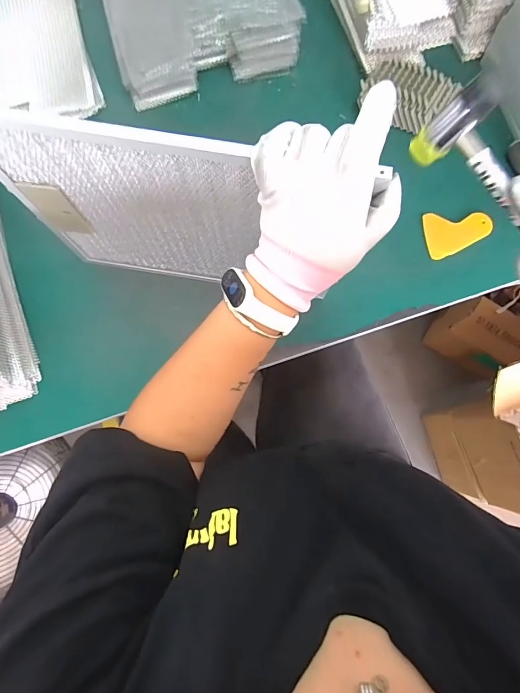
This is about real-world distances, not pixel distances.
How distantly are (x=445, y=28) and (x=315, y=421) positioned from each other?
67.1 cm

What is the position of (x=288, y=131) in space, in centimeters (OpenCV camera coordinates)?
(1.9, -14.5, 24.4)

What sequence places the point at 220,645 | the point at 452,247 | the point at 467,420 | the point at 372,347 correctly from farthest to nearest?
the point at 372,347 > the point at 467,420 > the point at 452,247 > the point at 220,645

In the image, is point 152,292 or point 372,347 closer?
point 152,292

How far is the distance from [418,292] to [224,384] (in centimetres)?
33.7

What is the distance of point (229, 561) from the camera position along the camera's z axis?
9.29 inches

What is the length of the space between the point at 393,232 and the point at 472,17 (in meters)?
0.34

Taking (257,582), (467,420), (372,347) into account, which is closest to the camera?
(257,582)

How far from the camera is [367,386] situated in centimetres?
63.4

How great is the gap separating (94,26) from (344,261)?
618mm

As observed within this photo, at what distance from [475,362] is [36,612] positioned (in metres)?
1.17

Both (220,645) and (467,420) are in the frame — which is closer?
(220,645)

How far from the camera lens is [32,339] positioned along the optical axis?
0.48 metres

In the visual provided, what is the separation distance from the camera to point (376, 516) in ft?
0.86

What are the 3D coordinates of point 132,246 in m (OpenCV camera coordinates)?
(-0.168, -0.131, 0.474)

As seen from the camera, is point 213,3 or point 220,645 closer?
point 220,645

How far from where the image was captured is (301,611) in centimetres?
20.8

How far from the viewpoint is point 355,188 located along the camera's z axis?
0.24 metres

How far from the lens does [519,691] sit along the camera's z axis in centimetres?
16.5

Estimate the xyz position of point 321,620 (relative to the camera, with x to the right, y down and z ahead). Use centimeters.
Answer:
(3.5, 15.7, 20.7)

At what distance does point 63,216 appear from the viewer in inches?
15.74

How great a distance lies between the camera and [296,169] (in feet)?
0.80
